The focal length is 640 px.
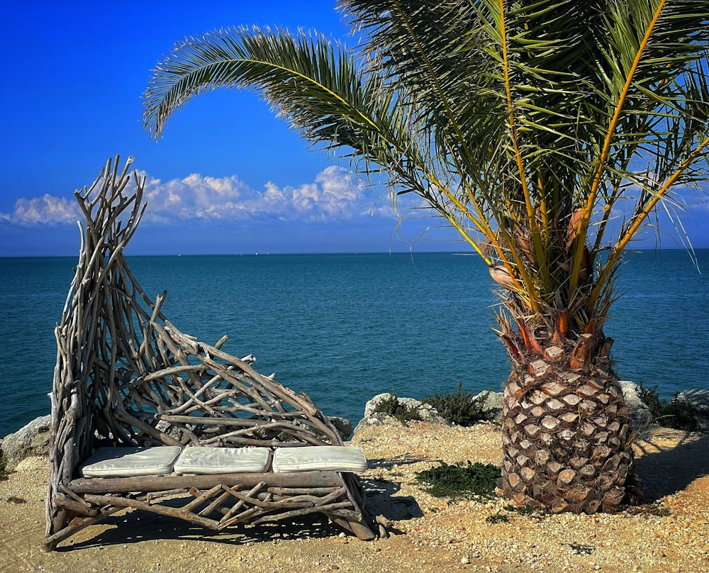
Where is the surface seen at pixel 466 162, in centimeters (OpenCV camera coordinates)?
(82, -91, 466)

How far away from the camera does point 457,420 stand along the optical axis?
26.4 feet

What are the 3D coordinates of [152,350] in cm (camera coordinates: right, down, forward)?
(-168, 53, 528)

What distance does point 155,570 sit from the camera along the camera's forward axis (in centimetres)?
405

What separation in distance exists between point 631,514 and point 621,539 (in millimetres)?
431

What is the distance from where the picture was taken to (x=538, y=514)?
479 centimetres

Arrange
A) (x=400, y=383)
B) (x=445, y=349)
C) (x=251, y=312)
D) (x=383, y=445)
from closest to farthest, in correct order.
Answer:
(x=383, y=445) < (x=400, y=383) < (x=445, y=349) < (x=251, y=312)

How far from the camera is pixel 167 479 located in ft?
14.0

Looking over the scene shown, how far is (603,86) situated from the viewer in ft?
14.9

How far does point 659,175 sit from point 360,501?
3.24 meters

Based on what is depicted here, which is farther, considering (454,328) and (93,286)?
(454,328)

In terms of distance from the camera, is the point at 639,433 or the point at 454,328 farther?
the point at 454,328

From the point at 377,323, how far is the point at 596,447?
2194 centimetres

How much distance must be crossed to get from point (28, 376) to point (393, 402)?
10.8 metres

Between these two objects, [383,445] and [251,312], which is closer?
[383,445]

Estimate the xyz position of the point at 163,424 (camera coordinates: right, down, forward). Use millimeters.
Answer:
(-1862, 1344, 6191)

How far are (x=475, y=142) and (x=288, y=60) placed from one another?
1610 mm

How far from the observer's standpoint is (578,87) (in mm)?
4336

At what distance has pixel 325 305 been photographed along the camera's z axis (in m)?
35.8

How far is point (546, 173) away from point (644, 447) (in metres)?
3.61

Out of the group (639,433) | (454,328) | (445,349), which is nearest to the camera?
(639,433)

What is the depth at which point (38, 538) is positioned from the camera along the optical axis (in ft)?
14.7

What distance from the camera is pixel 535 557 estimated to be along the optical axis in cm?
420
